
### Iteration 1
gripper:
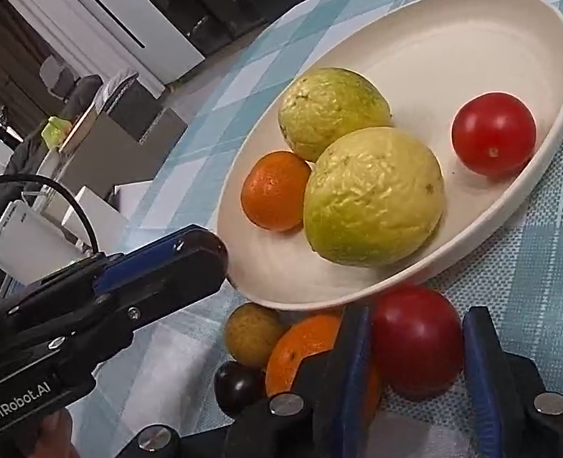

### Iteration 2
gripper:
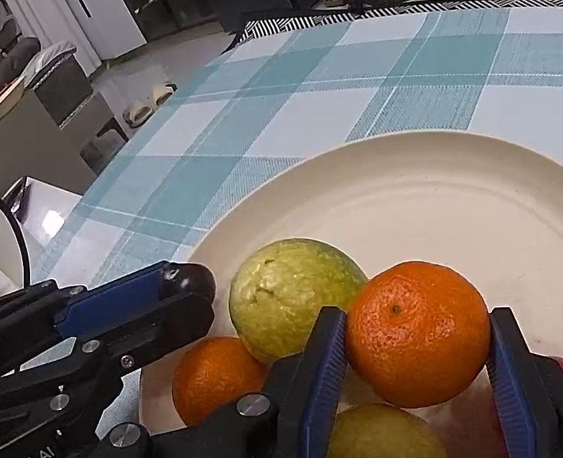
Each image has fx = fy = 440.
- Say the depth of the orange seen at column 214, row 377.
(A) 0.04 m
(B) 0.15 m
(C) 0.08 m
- (B)
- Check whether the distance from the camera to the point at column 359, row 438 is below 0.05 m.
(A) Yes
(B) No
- (B)
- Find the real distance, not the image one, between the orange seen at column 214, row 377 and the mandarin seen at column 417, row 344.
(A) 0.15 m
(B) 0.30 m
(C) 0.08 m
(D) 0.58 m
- (C)
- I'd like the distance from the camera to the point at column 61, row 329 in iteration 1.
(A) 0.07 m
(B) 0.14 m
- (B)
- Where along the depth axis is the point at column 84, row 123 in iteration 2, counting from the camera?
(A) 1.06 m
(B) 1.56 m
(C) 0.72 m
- (B)
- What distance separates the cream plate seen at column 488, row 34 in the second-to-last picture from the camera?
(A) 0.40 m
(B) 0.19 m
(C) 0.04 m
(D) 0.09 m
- (B)
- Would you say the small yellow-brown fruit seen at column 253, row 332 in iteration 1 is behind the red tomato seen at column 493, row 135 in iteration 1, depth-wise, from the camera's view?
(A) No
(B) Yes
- (B)
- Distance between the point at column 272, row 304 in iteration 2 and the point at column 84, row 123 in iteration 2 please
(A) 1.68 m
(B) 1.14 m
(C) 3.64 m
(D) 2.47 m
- (A)
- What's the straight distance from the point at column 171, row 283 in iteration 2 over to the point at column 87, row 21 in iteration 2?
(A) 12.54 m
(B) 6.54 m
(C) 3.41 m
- (C)
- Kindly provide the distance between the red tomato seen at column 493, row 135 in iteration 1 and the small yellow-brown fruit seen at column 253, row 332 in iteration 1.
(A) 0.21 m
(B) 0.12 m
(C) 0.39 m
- (B)
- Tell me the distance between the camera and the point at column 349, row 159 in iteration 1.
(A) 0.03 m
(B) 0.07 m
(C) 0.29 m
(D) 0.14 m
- (D)
